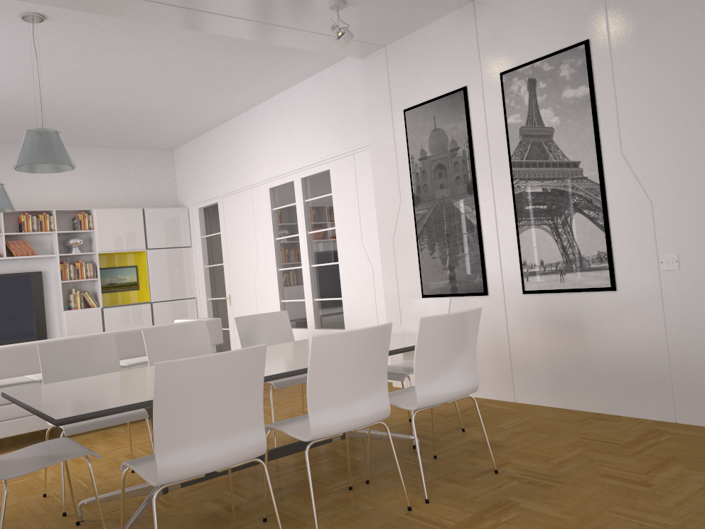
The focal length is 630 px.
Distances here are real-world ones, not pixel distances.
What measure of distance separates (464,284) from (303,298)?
9.50 feet

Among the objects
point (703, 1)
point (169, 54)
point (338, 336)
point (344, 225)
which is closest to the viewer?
point (338, 336)

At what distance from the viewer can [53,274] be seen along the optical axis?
9229mm

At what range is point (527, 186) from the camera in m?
4.88

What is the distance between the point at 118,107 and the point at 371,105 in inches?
137

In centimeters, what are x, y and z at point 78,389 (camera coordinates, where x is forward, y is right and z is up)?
(326, -141, -64)

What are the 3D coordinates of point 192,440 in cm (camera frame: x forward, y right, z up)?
(246, -62, -68)

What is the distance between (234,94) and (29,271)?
160 inches

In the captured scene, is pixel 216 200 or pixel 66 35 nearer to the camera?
pixel 66 35

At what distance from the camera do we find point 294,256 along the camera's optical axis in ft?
26.1

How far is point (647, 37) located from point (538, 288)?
1.91 meters

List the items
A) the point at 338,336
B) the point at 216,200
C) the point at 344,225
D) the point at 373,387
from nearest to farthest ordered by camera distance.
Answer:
the point at 338,336 < the point at 373,387 < the point at 344,225 < the point at 216,200

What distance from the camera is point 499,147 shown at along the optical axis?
509 centimetres

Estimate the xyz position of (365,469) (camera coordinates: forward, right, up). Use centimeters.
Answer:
(380, 8, -123)

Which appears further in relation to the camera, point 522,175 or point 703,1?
point 522,175

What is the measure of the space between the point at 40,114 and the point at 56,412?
20.6ft

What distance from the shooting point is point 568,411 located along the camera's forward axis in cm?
470

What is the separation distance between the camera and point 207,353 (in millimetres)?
4564

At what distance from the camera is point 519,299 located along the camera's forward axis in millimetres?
5042

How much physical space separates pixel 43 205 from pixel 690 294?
860 centimetres

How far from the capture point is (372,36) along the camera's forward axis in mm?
5768

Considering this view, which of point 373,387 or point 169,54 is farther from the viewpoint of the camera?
point 169,54

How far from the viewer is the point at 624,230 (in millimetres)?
4311
